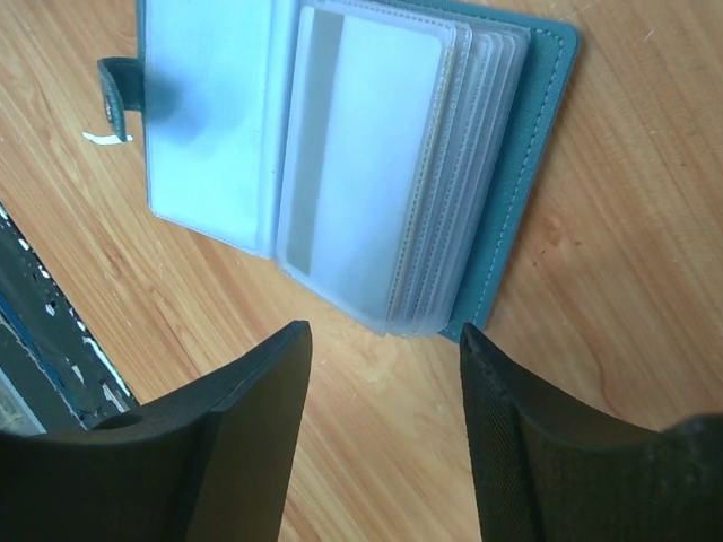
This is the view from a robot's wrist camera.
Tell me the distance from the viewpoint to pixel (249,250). 19.7 centimetres
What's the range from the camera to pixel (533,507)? 6.3 centimetres
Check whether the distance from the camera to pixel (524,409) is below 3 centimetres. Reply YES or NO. NO
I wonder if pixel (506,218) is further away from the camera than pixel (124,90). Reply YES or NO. NO
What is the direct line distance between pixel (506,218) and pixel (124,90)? 15.0 centimetres
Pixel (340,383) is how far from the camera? 21.4 centimetres
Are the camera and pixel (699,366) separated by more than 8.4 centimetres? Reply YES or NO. YES
